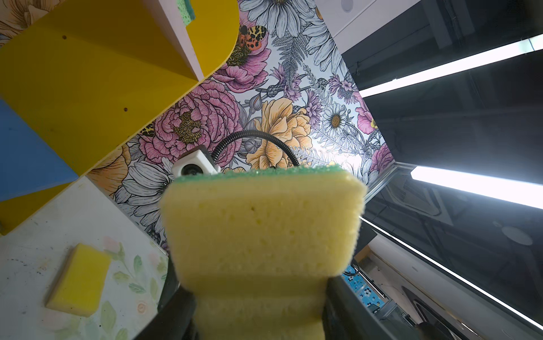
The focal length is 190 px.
Q: Tell which is farther away: the spot at (116, 129) or the spot at (157, 323). Return JSON.
A: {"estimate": "spot at (116, 129)"}
Q: From where this photo was taken, how far away is the spot at (487, 193)? (Unit: mm) No need to be exact. Return JSON.
A: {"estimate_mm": 543}
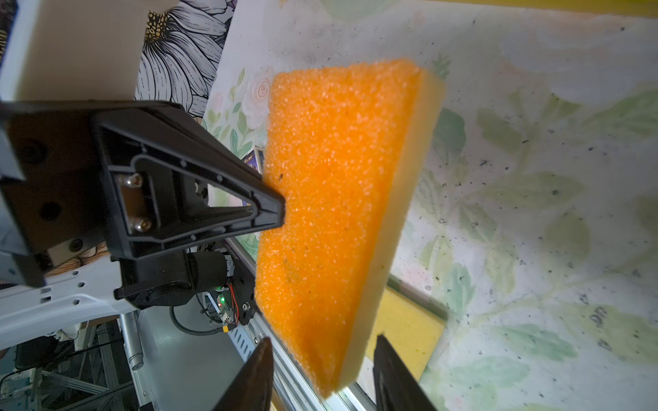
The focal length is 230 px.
Q: Tell which is farther away: the orange sponge near (338, 199) or the spot at (501, 222). Return JSON.
A: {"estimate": "spot at (501, 222)"}
Q: From where this photo was taken, how far away is the spot at (549, 345)? (Unit: mm) No need to be exact. Return JSON.
A: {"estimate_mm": 171}
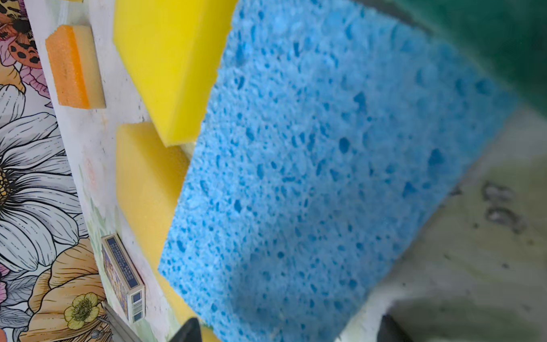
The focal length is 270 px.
Q: Tell which is farther away: the blue sponge near (308, 172) or the spot at (97, 298). Return JSON.
A: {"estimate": "spot at (97, 298)"}
Q: From where this photo was taken, how far away is the spot at (91, 162)? (Unit: mm) No need to be exact. Return JSON.
A: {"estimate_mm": 386}
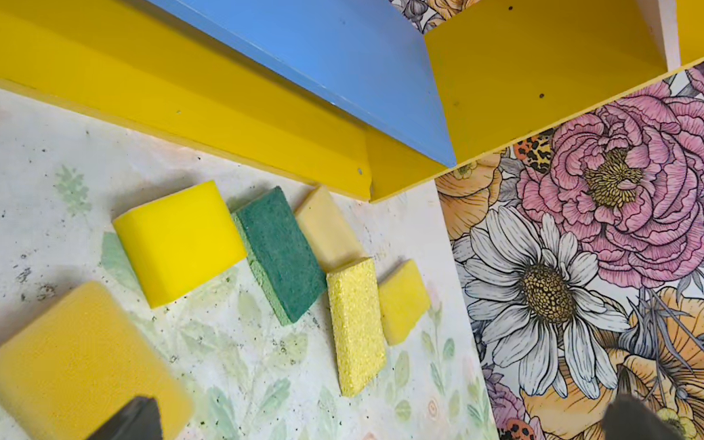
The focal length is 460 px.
Q: Tell which is farther away: the spot at (193, 52) or the spot at (53, 278). Return JSON.
A: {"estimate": "spot at (193, 52)"}
Q: From where this photo was taken, how far away is the spot at (35, 5)? (Unit: mm) No need to be exact. Return JSON.
A: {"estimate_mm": 342}
